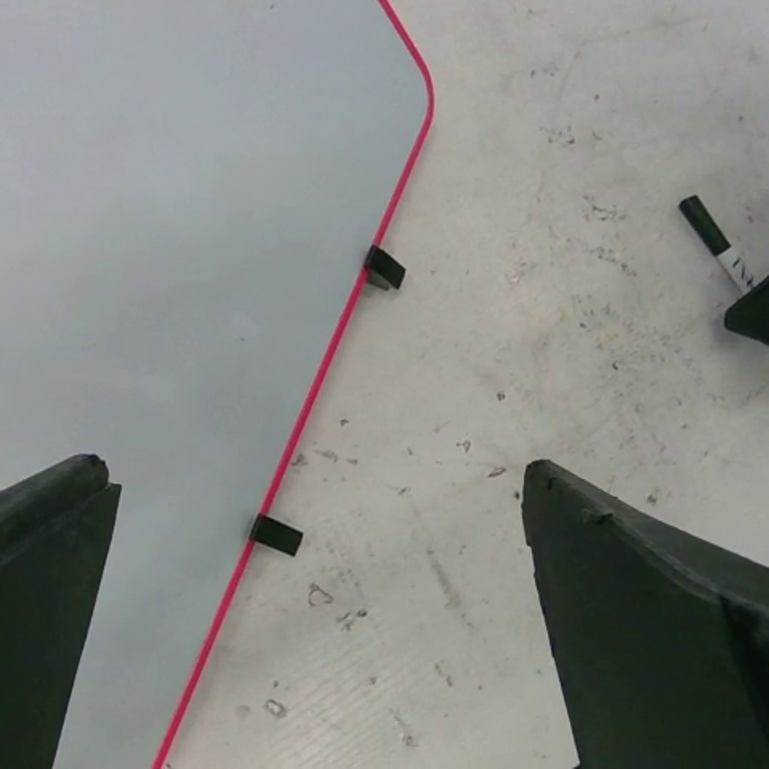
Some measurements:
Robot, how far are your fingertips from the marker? 39.7 cm.
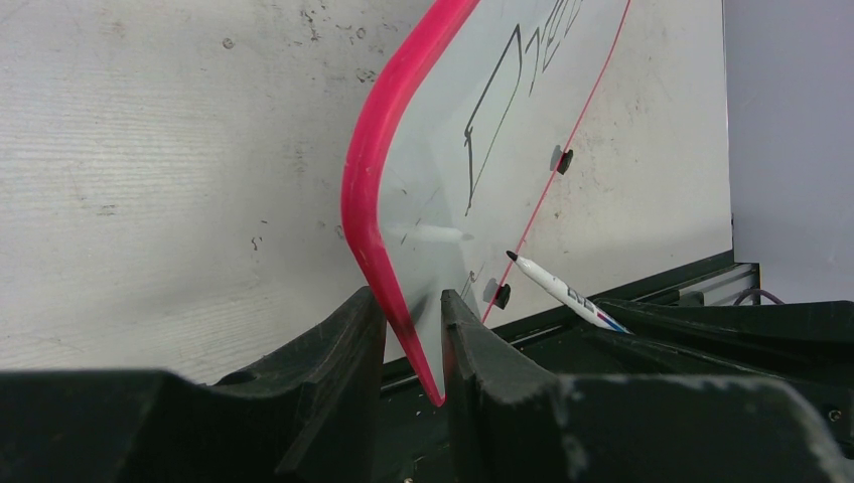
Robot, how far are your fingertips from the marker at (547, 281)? 11.8 cm.
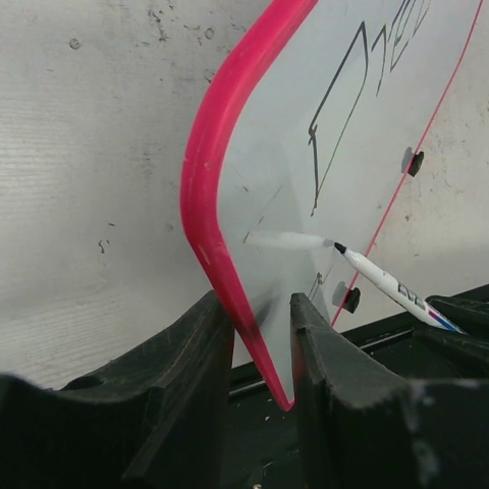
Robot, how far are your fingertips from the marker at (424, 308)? 13.3 cm.
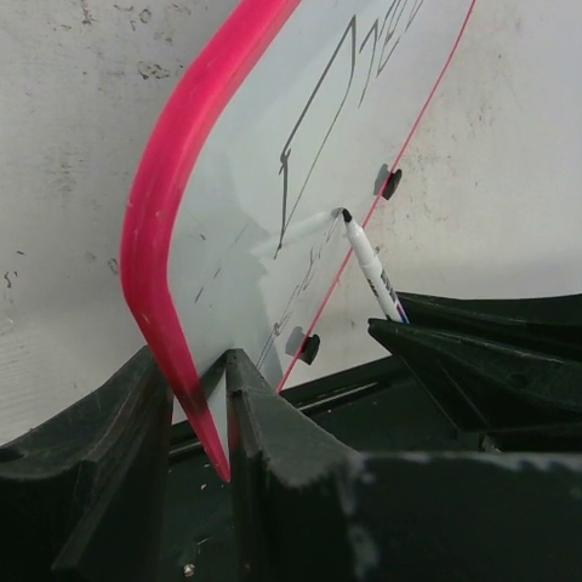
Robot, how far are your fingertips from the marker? 16.4 cm.
